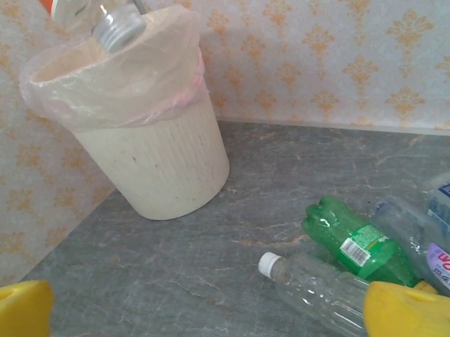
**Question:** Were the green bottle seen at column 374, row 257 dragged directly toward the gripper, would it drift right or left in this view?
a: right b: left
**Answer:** b

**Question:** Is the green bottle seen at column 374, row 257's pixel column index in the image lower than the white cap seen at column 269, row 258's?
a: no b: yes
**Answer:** a

